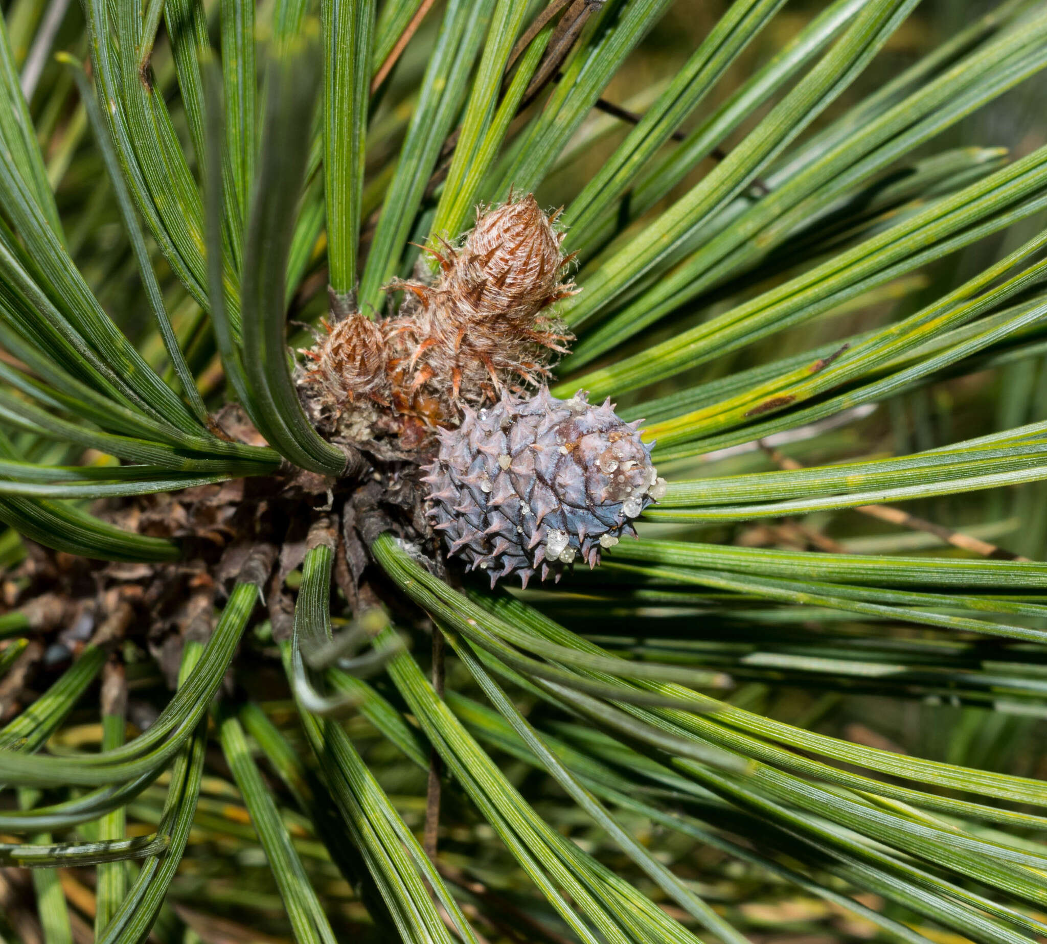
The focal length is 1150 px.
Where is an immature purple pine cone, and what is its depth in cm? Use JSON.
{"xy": [539, 484], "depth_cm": 10.1}
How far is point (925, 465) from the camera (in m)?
0.101
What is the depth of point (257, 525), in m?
0.121
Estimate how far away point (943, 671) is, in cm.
12.8
